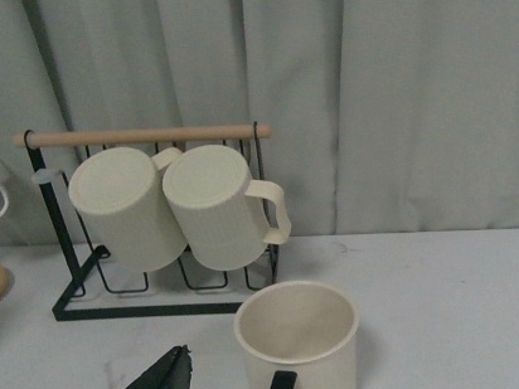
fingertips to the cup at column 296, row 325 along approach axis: 26.6 centimeters
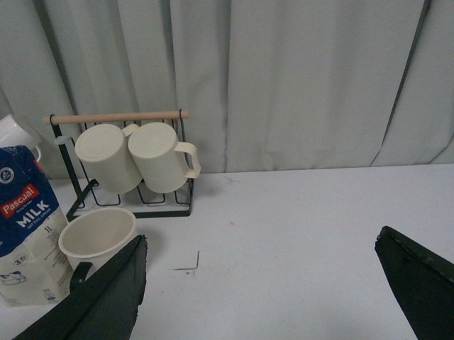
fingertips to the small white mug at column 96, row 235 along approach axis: 23.1 centimeters
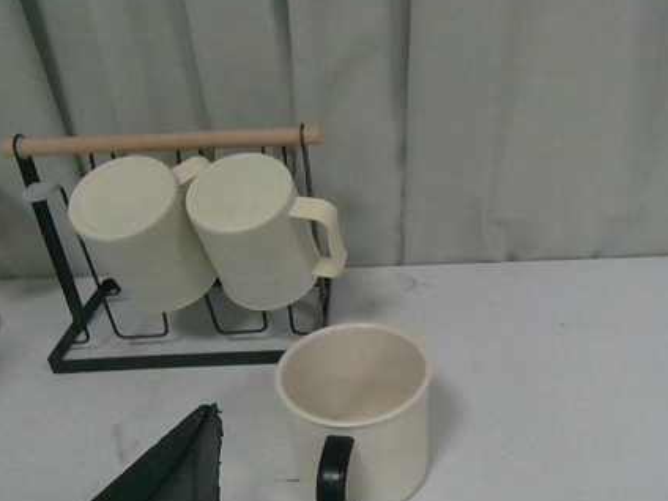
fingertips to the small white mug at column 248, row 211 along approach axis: 30.4 centimeters
